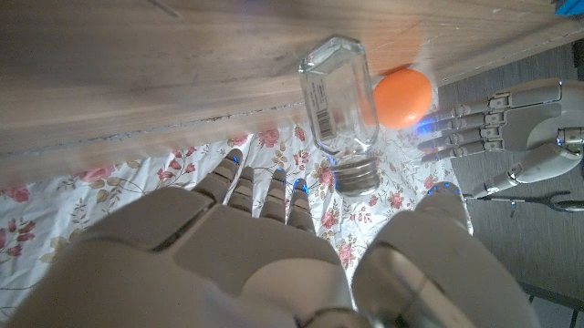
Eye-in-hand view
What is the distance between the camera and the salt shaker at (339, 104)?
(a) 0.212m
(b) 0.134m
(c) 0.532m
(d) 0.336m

b

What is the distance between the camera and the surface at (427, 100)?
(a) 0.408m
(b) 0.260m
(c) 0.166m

b

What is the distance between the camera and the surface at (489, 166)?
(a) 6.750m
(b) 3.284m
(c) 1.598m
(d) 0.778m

c

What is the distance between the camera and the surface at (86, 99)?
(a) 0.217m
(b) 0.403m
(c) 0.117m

c

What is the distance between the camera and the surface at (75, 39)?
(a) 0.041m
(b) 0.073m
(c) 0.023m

b

